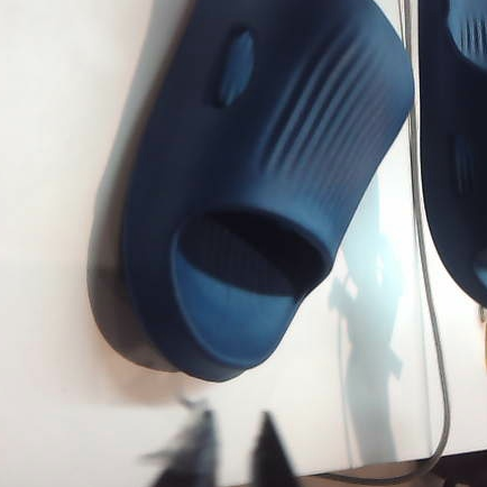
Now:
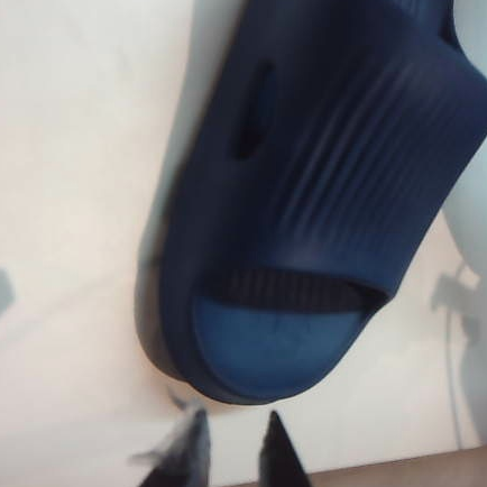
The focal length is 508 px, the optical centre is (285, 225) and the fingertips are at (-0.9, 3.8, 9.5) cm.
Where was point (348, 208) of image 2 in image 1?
[318, 164]
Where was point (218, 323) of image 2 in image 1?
[188, 280]
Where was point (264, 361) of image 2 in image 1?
[224, 329]
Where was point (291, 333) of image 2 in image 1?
[241, 306]
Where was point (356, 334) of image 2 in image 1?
[291, 317]
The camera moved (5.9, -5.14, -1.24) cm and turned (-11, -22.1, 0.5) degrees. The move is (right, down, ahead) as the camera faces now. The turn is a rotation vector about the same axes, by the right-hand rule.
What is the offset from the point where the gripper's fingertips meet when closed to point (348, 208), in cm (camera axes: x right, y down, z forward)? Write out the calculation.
Same point in image 1: (318, 164)
Lens distortion: small
Without the rotation = (318, 164) rotated by (11, 22.1, -0.5) degrees = (537, 46)
Disparity in x = 537 - 348 = 189 px
Pixels from centre = 537 - 285 = 252 px
Depth = (focal length * move right - pixels from centre * move ahead) / disparity = (508 * 5.9 - 252 * (-1.24)) / 189 = (2997.2 - (-312.48)) / 189 = 3309.68 / 189 = 17.5 cm
Right of the camera = (x - centre x) * depth / focal length = (348 - 285) * 17.5 / 508 = 2.2 cm
Down from the camera = (y - centre y) * depth / focal length = (208 - 225) * 17.5 / 508 = -0.6 cm
Offset = (right, down, depth) - fingertips = (2.2, -0.6, 17.5) - (-0.9, 3.8, 9.5) = (3.1, -4.4, 8.0) cm
Is that point where the fingertips would close? no
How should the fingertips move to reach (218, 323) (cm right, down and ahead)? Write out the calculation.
Same point in image 1: (188, 280)
Lens distortion: small
Without the rotation = (188, 280) rotated by (11, 22.1, -0.5) degrees = (387, 181)
Disparity in x = 387 - 218 = 169 px
Pixels from centre = 387 - 285 = 102 px
Depth = (focal length * move right - pixels from centre * move ahead) / disparity = (508 * 5.9 - 102 * (-1.24)) / 169 = (2997.2 - (-126.48)) / 169 = 3123.68 / 169 = 18.5 cm
Right of the camera = (x - centre x) * depth / focal length = (218 - 285) * 18.5 / 508 = -2.4 cm
Down from the camera = (y - centre y) * depth / focal length = (323 - 225) * 18.5 / 508 = 3.6 cm
Offset = (right, down, depth) - fingertips = (-2.4, 3.6, 18.5) - (-0.9, 3.8, 9.5) = (-1.5, -0.2, 9.0) cm
Is that point where the fingertips would close? no
